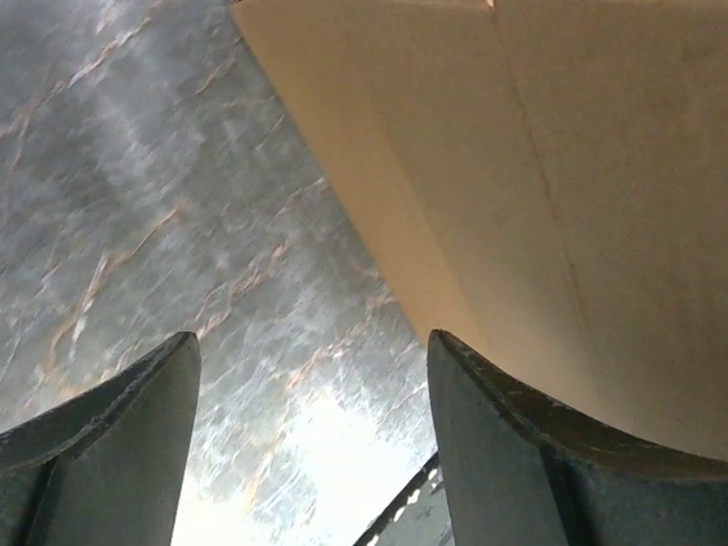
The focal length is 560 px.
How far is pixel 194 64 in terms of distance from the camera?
0.178 meters

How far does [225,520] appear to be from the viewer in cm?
20.3

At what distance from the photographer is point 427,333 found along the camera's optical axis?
26.1 centimetres

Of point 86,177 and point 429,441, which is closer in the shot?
point 86,177

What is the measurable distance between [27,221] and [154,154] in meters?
0.043

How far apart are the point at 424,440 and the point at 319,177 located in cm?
14.8

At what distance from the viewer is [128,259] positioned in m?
0.167

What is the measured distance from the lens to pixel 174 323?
0.181 m

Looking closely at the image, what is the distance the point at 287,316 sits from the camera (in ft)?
0.708

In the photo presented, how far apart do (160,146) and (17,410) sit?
0.088 metres

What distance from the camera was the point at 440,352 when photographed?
0.439 feet

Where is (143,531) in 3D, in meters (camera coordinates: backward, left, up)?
(-0.097, 0.040, -0.046)

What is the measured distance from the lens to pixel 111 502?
82 mm

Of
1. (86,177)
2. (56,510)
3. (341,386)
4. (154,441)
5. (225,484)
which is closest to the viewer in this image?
(56,510)

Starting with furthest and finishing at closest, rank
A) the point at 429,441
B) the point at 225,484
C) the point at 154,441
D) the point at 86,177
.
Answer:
the point at 429,441, the point at 225,484, the point at 86,177, the point at 154,441

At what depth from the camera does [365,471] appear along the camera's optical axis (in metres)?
0.258

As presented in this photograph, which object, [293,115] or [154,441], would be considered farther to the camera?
[293,115]

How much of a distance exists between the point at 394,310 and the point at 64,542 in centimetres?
20.3

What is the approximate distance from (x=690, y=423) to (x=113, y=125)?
0.176 meters

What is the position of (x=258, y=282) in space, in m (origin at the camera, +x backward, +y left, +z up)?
(-0.205, 0.039, -0.004)

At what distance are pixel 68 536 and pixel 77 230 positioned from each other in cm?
10.9

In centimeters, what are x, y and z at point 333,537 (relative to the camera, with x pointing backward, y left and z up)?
(-24.6, 1.4, -11.6)

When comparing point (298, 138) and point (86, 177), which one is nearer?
point (86, 177)
